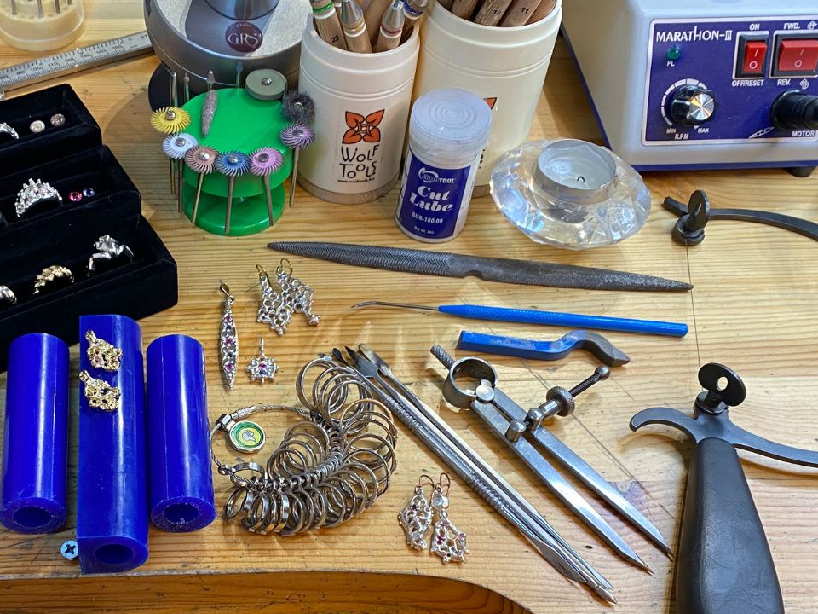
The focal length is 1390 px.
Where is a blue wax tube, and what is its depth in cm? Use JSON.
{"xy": [112, 452], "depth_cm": 54.2}
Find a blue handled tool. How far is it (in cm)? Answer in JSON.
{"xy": [545, 319], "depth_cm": 61.7}
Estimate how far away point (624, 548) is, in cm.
54.4
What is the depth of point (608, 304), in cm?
62.8
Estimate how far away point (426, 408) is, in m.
0.59
